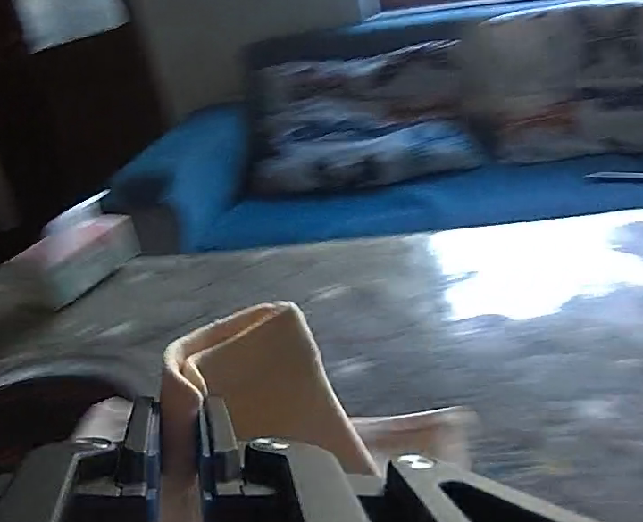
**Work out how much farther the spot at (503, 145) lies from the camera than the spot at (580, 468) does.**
around 142.3 centimeters

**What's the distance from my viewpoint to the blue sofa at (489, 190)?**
around 158.3 centimeters

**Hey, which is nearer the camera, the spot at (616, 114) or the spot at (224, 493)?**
the spot at (224, 493)

